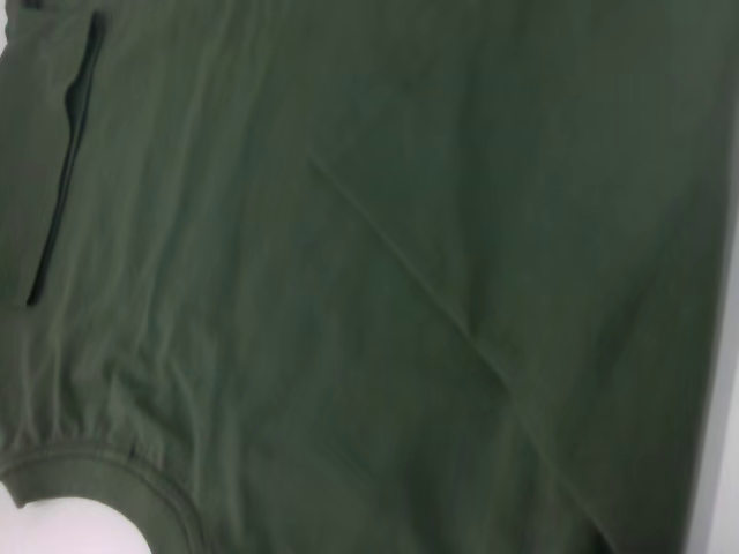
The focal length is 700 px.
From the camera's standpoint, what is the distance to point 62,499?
1.162 feet

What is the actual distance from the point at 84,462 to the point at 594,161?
27.5cm

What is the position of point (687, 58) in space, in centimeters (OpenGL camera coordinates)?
(9.4, 6.7, -21.3)

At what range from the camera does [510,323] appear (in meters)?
0.232

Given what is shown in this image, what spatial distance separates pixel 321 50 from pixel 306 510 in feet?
0.647

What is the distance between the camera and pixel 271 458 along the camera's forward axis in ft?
0.911

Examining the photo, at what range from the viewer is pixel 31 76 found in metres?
0.466

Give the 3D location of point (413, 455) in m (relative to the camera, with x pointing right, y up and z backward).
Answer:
(0.013, -0.061, -0.242)

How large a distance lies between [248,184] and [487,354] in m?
0.149

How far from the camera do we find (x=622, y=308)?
21.1cm

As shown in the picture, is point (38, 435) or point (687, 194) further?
point (38, 435)

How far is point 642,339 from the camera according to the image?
8.10 inches

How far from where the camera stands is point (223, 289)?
1.038 ft

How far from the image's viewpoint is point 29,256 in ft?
1.378

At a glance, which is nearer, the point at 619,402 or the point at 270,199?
the point at 619,402

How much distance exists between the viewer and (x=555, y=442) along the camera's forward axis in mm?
214

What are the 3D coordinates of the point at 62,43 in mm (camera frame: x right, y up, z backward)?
(-203, 153, -458)

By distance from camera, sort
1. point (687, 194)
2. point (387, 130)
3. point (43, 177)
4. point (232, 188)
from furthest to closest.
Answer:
point (43, 177) > point (232, 188) > point (387, 130) > point (687, 194)

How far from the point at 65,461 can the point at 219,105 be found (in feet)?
0.638

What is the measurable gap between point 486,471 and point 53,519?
0.243m

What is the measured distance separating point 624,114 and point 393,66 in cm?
10.3

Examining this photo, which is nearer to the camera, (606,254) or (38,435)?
(606,254)

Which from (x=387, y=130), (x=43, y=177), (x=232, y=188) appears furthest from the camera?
(x=43, y=177)
